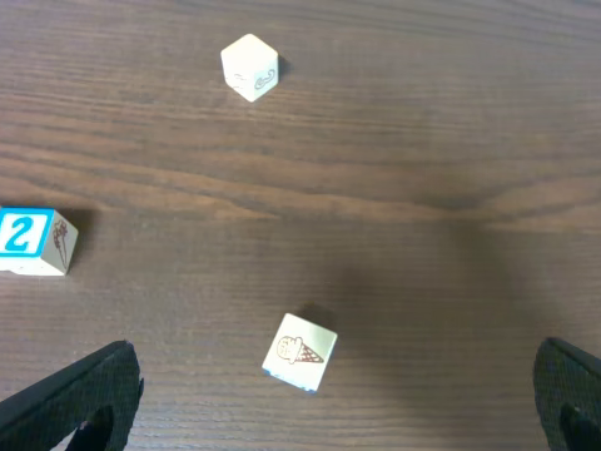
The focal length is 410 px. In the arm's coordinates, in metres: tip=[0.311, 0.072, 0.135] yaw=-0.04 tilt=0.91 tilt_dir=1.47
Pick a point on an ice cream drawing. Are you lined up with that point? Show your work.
Ice cream drawing: pixel (293, 351)
Spot straight below the gripper: (309, 408)
Error right in the image ~ -0.010 m
Error up in the image ~ 0.025 m
Image right, in the arm's axes = (cos(yaw), sin(yaw)) = (cos(-0.04), sin(-0.04)) = (0.999, -0.040)
Image up, in the arm's axes = (-sin(yaw), cos(yaw)) = (0.040, 0.999)
Move = error right * image right + error up * image up = -0.010 * (0.999, -0.040) + 0.025 * (0.040, 0.999) = (-0.009, 0.025) m
Target = tip + move = (0.311, 0.072) + (-0.009, 0.025) = (0.302, 0.097) m
Distance to move = sqrt((-0.009)**2 + 0.025**2) = 0.027 m
Lined up (within 0.02 m)? 0.027 >= 0.02, so no
